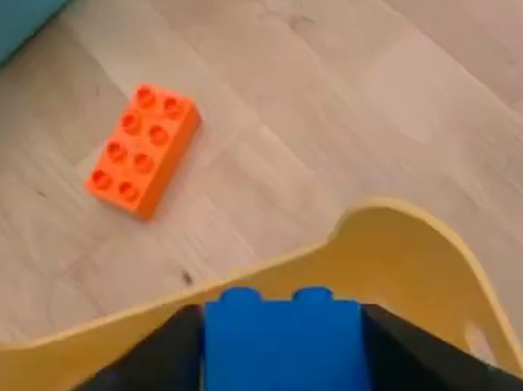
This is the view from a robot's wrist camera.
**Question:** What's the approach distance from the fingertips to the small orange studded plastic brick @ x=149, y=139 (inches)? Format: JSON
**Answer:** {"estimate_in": 5.9}

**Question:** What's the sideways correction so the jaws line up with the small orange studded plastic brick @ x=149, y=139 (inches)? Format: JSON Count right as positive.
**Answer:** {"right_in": -2.0}

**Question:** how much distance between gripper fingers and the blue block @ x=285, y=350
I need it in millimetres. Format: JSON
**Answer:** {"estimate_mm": 14}

